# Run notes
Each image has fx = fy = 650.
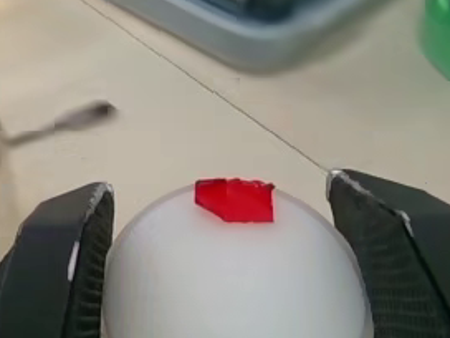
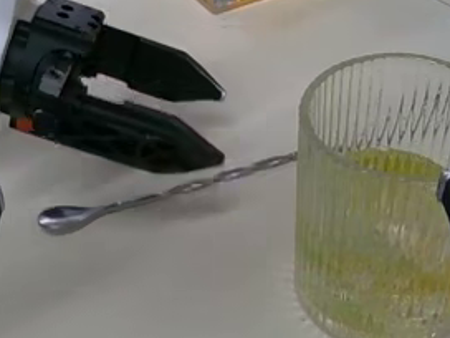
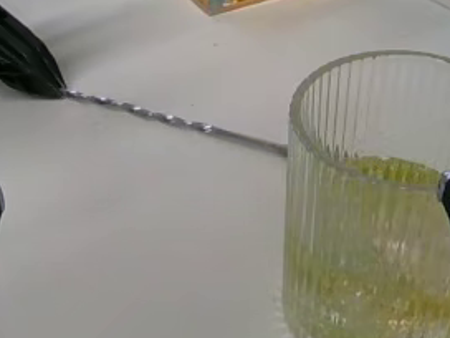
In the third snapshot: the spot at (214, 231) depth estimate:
28.0 centimeters
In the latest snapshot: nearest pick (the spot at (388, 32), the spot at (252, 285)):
the spot at (252, 285)
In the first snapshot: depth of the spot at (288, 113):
38.2 centimeters
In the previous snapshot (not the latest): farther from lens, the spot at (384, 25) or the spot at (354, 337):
the spot at (384, 25)
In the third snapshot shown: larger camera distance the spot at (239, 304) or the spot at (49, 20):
the spot at (49, 20)
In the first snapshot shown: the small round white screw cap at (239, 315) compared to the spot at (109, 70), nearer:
the small round white screw cap at (239, 315)
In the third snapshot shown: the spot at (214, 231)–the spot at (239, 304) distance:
3.8 centimeters
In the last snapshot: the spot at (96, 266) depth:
26.5 centimeters
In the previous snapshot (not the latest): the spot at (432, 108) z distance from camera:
24.8 centimeters
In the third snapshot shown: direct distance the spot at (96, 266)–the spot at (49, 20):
22.2 centimeters
